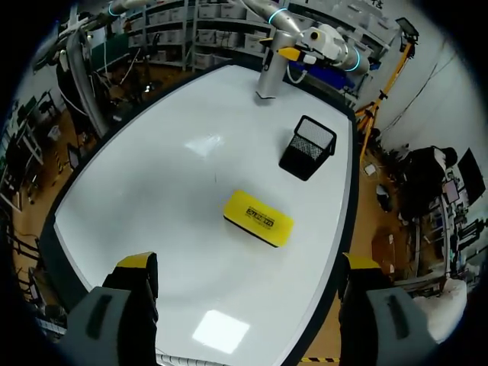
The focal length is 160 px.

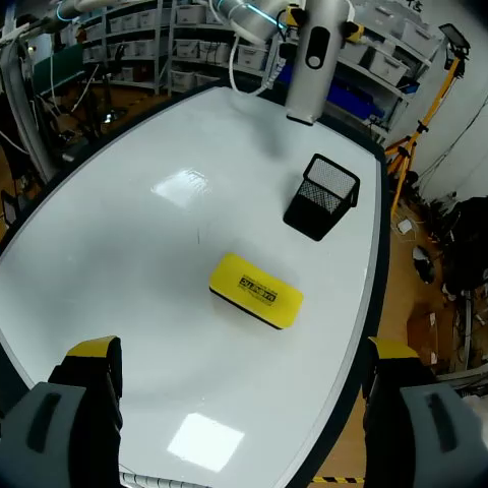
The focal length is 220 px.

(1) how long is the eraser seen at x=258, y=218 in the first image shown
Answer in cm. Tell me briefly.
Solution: It's about 11.1 cm long.
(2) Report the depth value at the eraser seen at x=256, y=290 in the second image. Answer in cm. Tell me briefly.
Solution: Its depth is about 24.3 cm.
